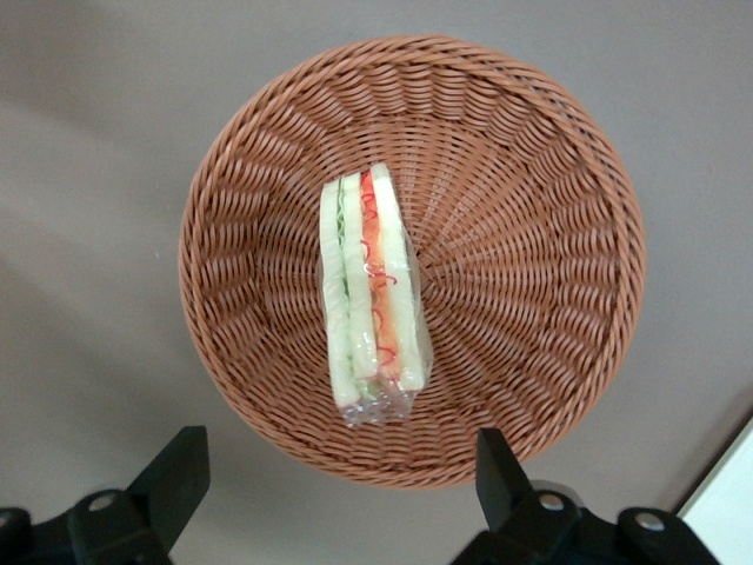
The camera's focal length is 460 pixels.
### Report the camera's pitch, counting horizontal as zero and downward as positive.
76°.

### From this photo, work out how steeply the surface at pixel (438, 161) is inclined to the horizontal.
2°.

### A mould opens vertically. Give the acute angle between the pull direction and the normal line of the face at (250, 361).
59°.

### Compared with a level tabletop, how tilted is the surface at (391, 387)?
14°.

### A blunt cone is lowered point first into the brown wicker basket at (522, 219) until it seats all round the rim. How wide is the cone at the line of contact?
11 inches.

